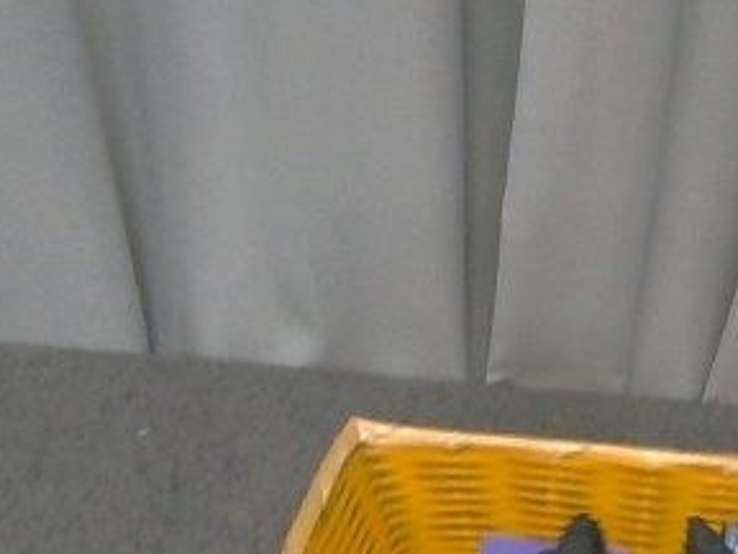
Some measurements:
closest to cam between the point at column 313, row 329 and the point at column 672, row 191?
The point at column 672, row 191

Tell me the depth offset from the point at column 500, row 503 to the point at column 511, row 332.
0.106 m

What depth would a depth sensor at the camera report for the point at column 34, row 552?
0.503 m

